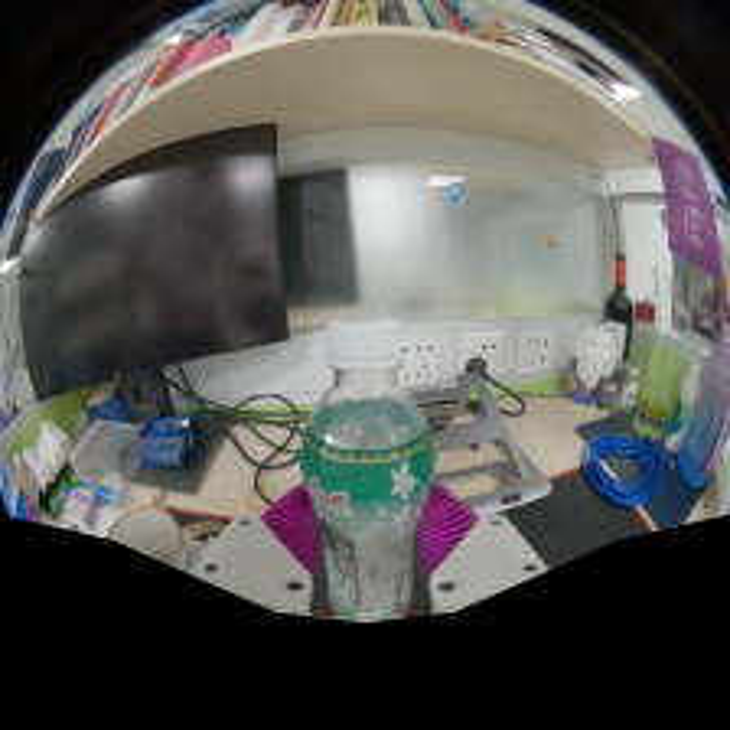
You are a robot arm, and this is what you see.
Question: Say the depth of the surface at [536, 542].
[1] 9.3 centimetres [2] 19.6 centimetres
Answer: 2

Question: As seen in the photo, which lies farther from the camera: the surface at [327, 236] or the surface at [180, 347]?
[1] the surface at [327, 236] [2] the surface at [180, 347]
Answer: 1

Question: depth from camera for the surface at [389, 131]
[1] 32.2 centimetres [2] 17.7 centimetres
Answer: 1

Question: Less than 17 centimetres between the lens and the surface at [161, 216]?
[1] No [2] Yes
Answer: 1

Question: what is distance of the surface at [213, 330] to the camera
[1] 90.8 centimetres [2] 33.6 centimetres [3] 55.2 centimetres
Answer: 2

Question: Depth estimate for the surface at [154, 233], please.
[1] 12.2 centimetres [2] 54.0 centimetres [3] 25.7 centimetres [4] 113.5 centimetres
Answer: 3

